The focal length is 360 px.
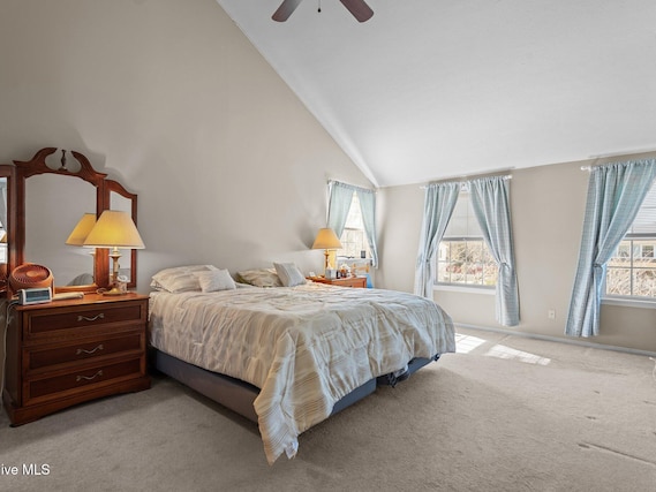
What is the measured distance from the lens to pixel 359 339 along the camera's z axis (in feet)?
7.86

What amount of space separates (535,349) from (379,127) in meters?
3.31

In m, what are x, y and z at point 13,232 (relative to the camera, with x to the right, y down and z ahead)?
(-2.30, -0.10, 2.56)

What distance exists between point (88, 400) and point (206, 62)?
3.34 m

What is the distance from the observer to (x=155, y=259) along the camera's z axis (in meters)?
3.43

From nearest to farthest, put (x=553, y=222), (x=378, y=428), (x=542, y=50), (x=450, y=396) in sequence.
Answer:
(x=378, y=428), (x=450, y=396), (x=542, y=50), (x=553, y=222)

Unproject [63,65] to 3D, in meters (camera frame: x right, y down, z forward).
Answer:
(-2.11, -1.45, 2.81)

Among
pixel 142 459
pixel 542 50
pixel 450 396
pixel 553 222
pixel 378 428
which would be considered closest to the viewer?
pixel 142 459

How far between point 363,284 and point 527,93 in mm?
2964

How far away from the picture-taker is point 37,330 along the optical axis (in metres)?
2.24

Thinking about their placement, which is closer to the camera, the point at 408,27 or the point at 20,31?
the point at 20,31

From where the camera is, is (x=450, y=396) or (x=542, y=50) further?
(x=542, y=50)

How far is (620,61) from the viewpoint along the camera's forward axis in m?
3.26

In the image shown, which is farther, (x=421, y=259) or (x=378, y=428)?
(x=421, y=259)

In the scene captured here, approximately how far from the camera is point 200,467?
184 cm

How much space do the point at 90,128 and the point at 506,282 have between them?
500cm

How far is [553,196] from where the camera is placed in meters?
4.68

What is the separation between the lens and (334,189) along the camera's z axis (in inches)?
213

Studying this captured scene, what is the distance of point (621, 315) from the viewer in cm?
425

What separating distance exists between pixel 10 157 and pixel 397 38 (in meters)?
3.51

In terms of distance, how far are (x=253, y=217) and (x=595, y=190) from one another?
4.02 m

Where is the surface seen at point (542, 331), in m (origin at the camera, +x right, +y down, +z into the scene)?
(2.73, 1.09, 4.75)

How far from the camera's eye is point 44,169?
2709 millimetres
